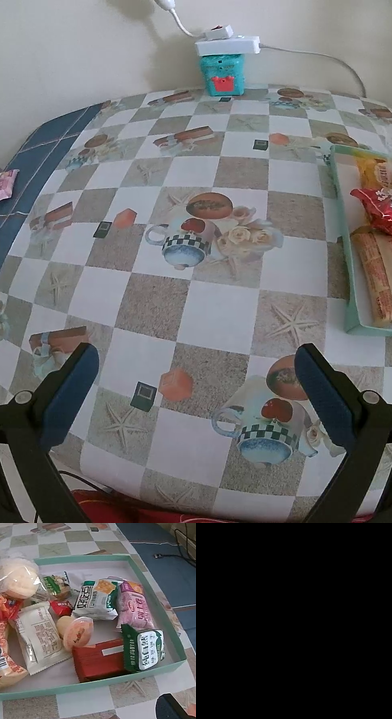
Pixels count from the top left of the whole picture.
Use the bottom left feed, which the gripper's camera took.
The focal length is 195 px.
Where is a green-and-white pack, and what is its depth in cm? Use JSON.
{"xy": [146, 651], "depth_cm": 20.0}
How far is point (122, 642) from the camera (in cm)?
23.6
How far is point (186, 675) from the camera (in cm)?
24.5
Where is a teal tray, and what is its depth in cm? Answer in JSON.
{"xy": [70, 689], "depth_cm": 21.3}
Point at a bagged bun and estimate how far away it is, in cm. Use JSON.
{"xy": [16, 578], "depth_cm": 22.4}
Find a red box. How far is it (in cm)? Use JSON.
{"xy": [98, 662], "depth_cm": 22.1}
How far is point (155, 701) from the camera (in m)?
0.223
